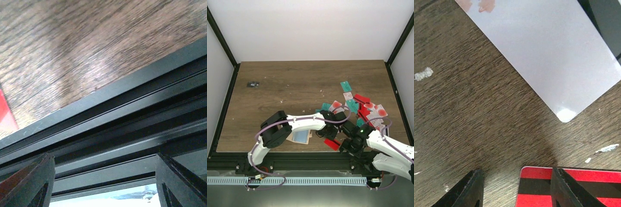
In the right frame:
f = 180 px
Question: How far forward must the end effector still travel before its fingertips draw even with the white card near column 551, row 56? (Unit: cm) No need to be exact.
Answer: 1 cm more.

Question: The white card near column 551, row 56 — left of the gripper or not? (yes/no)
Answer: No.

